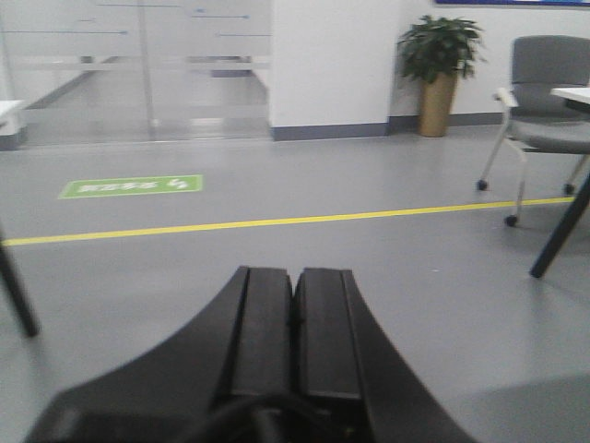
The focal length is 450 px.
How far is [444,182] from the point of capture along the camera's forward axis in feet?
9.28

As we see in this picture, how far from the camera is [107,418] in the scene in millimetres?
65

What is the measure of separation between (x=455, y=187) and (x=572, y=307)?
116.5cm

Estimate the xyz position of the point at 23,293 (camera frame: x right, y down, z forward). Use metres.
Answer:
(-0.757, 0.262, 1.326)

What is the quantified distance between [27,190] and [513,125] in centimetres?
264.3

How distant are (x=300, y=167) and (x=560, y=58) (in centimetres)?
156.6

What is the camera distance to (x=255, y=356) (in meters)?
0.09

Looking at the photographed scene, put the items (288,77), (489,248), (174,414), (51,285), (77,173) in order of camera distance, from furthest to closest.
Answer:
(288,77), (77,173), (489,248), (51,285), (174,414)

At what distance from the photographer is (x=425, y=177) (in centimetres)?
289.4

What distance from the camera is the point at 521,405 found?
1240mm

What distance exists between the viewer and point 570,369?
4.506 ft

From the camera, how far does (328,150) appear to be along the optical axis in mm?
3363

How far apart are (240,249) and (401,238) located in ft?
2.44

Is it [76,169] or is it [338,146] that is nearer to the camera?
[76,169]

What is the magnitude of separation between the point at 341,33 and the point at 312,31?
0.22m

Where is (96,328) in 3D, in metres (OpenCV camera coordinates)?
(-0.604, 0.400, 1.463)

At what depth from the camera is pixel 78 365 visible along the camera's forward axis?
1.32m

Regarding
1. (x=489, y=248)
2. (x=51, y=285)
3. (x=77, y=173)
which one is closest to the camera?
(x=51, y=285)

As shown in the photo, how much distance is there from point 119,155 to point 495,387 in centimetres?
264.7

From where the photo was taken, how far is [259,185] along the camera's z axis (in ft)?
8.81

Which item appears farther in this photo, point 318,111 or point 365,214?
point 318,111

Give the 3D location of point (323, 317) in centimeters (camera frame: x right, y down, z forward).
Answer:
(0.8, 2.6, 10.4)

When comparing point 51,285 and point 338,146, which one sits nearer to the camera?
point 51,285
